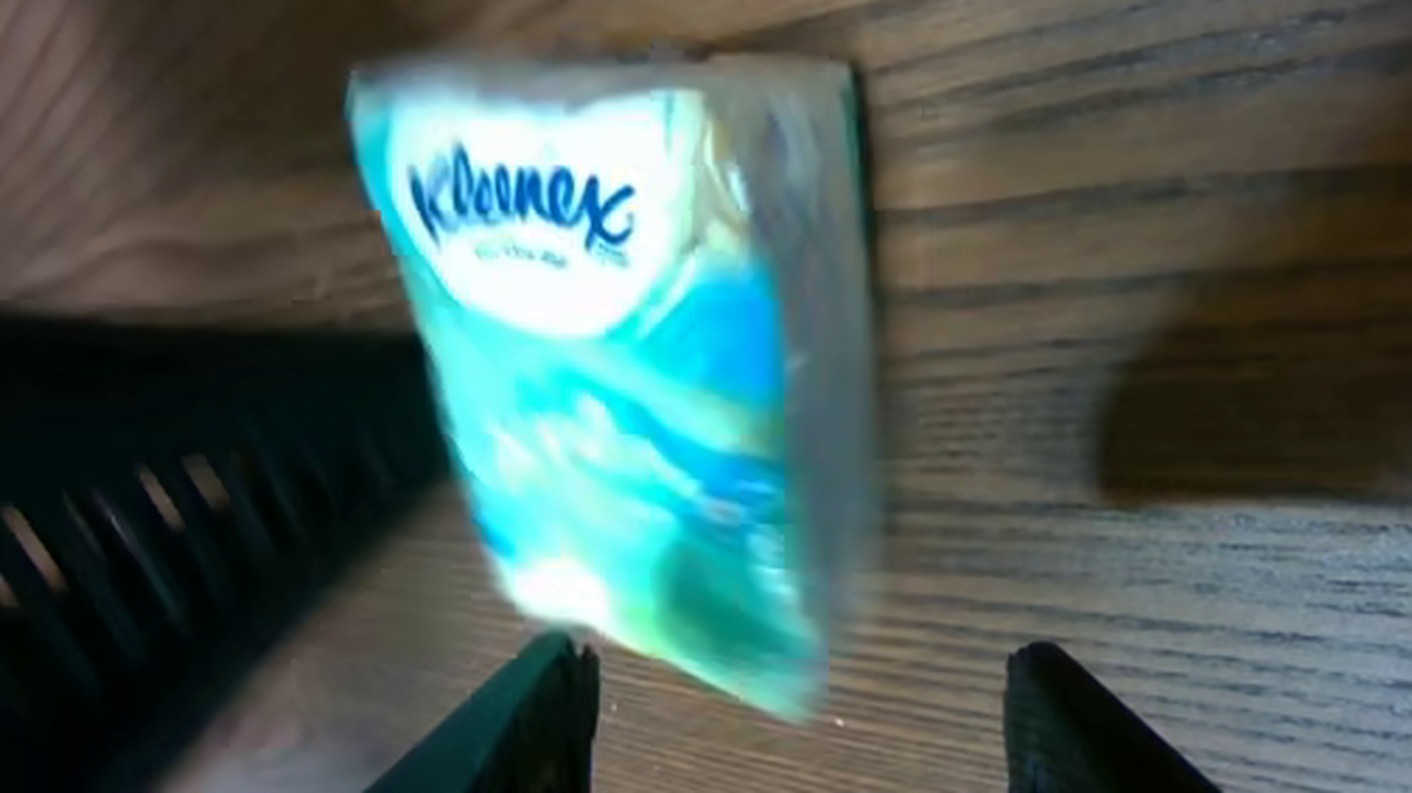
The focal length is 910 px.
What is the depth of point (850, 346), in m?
0.105
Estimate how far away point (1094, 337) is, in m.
0.099
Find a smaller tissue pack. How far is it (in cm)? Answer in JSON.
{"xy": [614, 197], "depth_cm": 8.7}
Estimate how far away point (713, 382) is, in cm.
9.3
